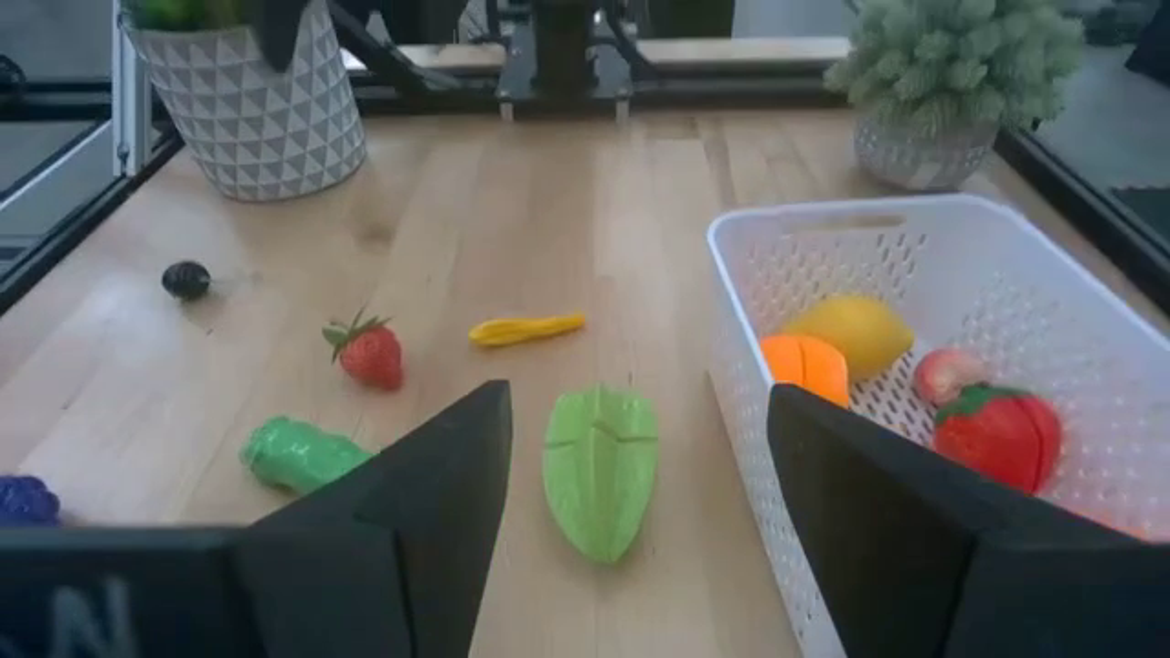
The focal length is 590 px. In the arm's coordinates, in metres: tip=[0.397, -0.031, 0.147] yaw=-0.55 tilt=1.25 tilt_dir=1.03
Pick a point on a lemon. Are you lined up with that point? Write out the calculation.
Lemon: pixel (850, 320)
Spot straight below the gripper: below the image
Offset right in the image ≈ 0.116 m
Offset up in the image ≈ 0.150 m
Image right, in the arm's axes = (cos(yaw), sin(yaw)) = (cos(-0.55), sin(-0.55)) = (0.853, -0.523)
Image up, in the arm's axes = (-sin(yaw), cos(yaw)) = (0.523, 0.853)
Move = offset right × image right + offset up × image up = 0.116 × (0.853, -0.523) + 0.150 × (0.523, 0.853) = (0.177, 0.067) m
Goal = tip + move = (0.397, -0.031) + (0.177, 0.067) = (0.574, 0.036) m
Length of the move = √(0.177² + 0.067²) = 0.189 m
Lined up (within 0.02 m)? 0.189 ≥ 0.02, so no
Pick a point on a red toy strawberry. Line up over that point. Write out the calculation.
Red toy strawberry: pixel (368, 348)
Spot straight below the gripper: below the image
Offset right in the image ≈ -0.125 m
Offset up in the image ≈ 0.158 m
Image right, in the arm's axes = (cos(yaw), sin(yaw)) = (cos(-0.55), sin(-0.55)) = (0.853, -0.523)
Image up, in the arm's axes = (-sin(yaw), cos(yaw)) = (0.523, 0.853)
Move = offset right × image right + offset up × image up = -0.125 × (0.853, -0.523) + 0.158 × (0.523, 0.853) = (-0.024, 0.200) m
Goal = tip + move = (0.397, -0.031) + (-0.024, 0.200) = (0.373, 0.169) m
Length of the move = √((-0.024)² + 0.200²) = 0.201 m
Lined up before moving (within 0.02 m)? 0.201 ≥ 0.02, so no
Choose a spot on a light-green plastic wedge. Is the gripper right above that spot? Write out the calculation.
Light-green plastic wedge: pixel (604, 426)
Spot straight below the gripper: below the image
Offset right in the image ≈ -0.004 m
Offset up in the image ≈ 0.095 m
Image right, in the arm's axes = (cos(yaw), sin(yaw)) = (cos(-0.55), sin(-0.55)) = (0.853, -0.523)
Image up, in the arm's axes = (-sin(yaw), cos(yaw)) = (0.523, 0.853)
Move = offset right × image right + offset up × image up = -0.004 × (0.853, -0.523) + 0.095 × (0.523, 0.853) = (0.046, 0.083) m
Goal = tip + move = (0.397, -0.031) + (0.046, 0.083) = (0.443, 0.052) m
Length of the move = √(0.046² + 0.083²) = 0.095 m
Lined up (within 0.02 m)? 0.095 ≥ 0.02, so no
